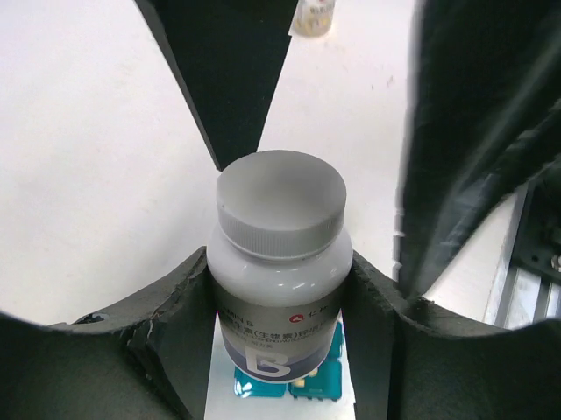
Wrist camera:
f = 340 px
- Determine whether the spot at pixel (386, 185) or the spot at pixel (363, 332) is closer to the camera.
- The spot at pixel (363, 332).
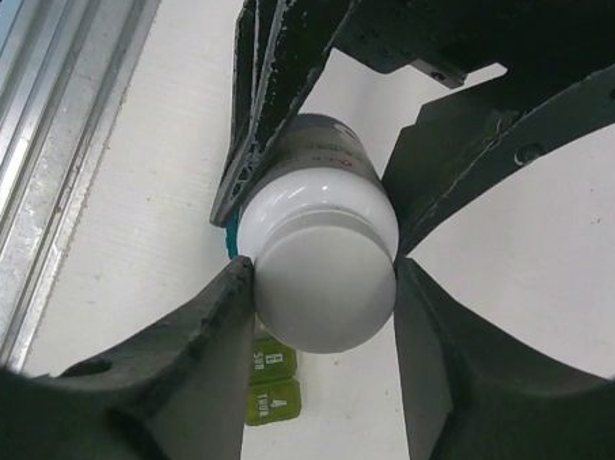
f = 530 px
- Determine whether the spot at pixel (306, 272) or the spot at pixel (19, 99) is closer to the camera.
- The spot at pixel (306, 272).
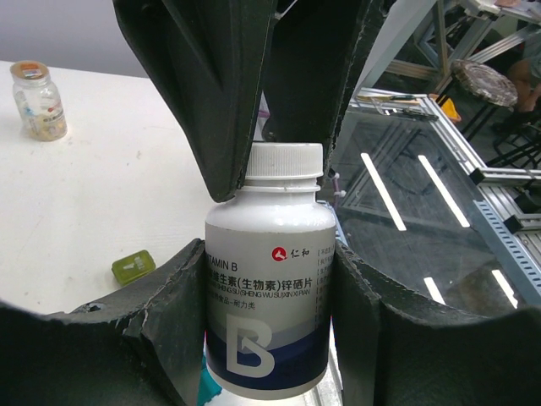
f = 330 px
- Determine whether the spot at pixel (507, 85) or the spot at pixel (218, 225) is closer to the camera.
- The spot at pixel (218, 225).
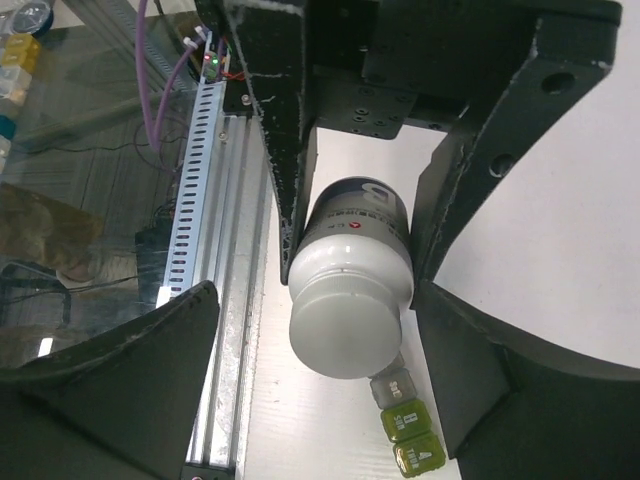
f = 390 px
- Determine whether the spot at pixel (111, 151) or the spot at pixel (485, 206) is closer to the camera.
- The spot at pixel (485, 206).
